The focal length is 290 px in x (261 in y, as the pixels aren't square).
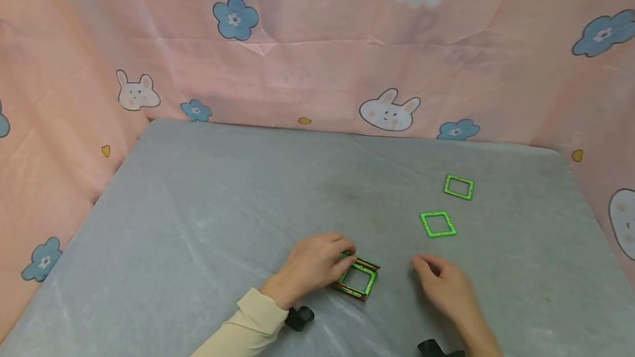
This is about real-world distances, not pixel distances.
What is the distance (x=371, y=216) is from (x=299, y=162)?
0.694 ft

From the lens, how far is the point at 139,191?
1.987 feet

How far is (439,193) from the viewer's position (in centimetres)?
61.8

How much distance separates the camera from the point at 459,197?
0.618 meters

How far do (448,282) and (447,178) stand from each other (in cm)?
28.6

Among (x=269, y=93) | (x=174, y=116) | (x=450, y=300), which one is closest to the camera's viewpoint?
(x=450, y=300)

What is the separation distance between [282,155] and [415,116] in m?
0.319

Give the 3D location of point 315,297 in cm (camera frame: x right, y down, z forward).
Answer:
(-0.4, 22.0, 49.0)

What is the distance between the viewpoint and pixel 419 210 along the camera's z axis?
595 mm

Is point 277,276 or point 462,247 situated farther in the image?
point 462,247

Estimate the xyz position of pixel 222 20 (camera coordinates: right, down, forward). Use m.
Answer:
(-0.178, -0.330, 0.522)

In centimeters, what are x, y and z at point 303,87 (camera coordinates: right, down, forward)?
(-3.1, -21.8, 61.4)

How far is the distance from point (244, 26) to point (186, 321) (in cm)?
58.6

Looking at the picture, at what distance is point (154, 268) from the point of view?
20.07 inches

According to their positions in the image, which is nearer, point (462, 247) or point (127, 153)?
point (462, 247)

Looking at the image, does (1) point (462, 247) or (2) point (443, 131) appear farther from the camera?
(2) point (443, 131)

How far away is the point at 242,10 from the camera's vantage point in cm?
50.7

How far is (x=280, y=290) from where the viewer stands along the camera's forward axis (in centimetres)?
40.6

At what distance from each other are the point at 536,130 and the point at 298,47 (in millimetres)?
553

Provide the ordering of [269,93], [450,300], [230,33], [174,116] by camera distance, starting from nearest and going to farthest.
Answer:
1. [450,300]
2. [230,33]
3. [269,93]
4. [174,116]

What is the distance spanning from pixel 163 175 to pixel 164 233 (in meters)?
0.161

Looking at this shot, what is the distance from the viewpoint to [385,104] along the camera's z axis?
63.9 cm

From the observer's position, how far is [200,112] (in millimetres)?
706
